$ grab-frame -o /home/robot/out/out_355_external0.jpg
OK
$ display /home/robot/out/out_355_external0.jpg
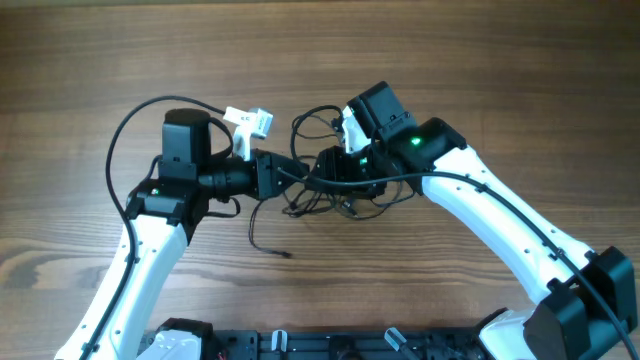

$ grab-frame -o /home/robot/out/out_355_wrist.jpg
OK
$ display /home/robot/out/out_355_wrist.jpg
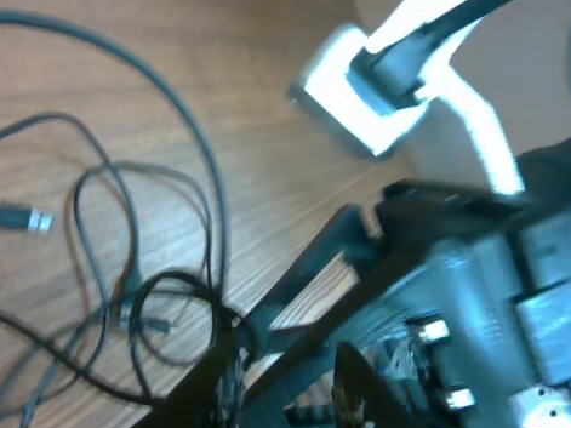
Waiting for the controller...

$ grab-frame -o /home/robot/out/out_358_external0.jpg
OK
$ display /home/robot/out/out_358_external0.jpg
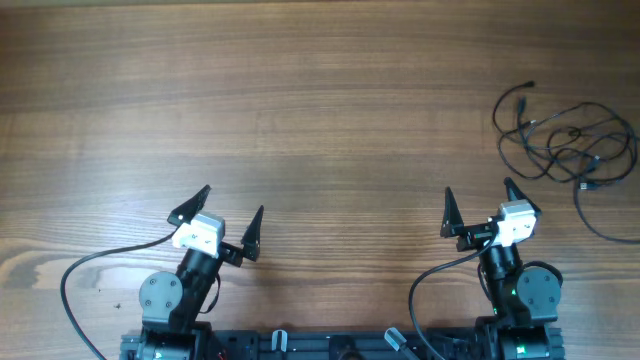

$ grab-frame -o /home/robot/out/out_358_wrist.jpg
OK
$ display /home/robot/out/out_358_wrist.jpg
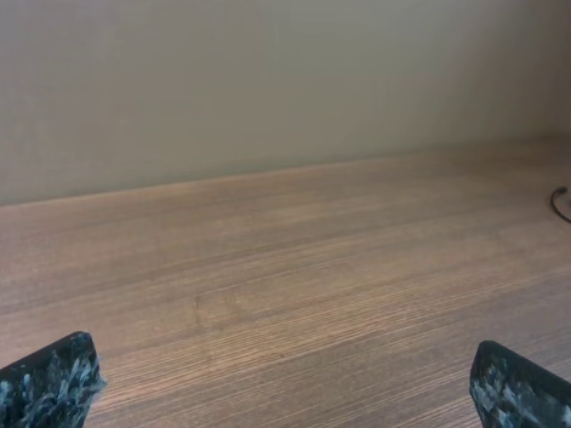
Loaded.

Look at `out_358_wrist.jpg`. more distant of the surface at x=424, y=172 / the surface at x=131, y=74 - The surface at x=424, y=172.
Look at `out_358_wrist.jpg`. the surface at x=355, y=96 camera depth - 67.9 cm.
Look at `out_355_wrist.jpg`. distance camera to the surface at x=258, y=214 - 42.7 cm.
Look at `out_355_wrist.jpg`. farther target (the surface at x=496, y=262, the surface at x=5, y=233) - The surface at x=5, y=233.
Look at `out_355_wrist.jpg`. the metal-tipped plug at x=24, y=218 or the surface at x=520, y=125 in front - The metal-tipped plug at x=24, y=218.
